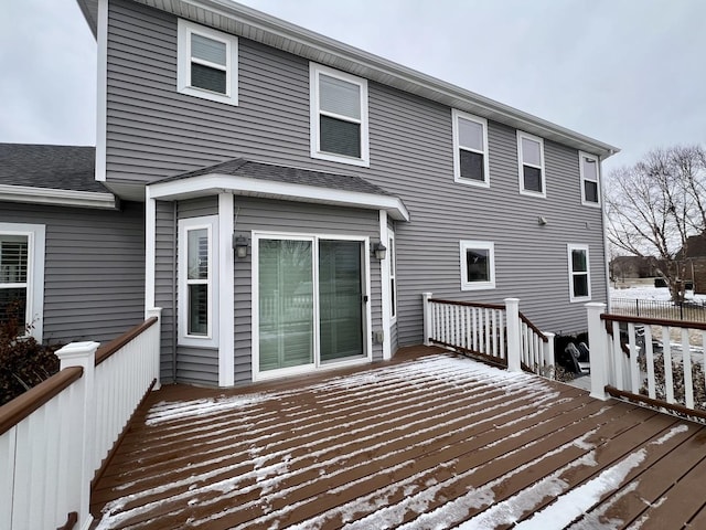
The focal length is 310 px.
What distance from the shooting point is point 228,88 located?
4.89 m

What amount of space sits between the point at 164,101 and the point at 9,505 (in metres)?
4.92

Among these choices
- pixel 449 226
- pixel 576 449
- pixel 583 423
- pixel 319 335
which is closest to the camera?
pixel 576 449

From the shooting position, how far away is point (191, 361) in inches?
161

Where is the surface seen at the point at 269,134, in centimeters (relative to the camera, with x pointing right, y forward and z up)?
(-138, 521, 217)

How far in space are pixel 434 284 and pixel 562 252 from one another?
4.77 m

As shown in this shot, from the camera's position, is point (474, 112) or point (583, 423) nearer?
point (583, 423)

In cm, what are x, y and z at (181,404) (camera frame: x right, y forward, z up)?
(-187, 343, -152)

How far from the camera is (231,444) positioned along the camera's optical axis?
2.58m

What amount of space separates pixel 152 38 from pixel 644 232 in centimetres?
2742

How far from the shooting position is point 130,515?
180 centimetres

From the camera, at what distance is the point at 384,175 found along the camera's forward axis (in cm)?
626

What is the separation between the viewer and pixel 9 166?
517 cm

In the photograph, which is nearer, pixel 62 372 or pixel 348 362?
pixel 62 372

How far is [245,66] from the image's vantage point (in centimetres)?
502

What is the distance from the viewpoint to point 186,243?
4246 millimetres

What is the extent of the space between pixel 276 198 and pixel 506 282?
6.13 m

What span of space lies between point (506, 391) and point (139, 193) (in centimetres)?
574

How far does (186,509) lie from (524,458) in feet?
7.47

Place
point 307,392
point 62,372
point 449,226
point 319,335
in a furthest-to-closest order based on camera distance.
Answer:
point 449,226 → point 319,335 → point 307,392 → point 62,372

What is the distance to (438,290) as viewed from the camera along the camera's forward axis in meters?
6.75

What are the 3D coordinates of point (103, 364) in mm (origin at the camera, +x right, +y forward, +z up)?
(-1674, 2105, -669)

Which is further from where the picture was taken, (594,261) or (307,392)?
(594,261)
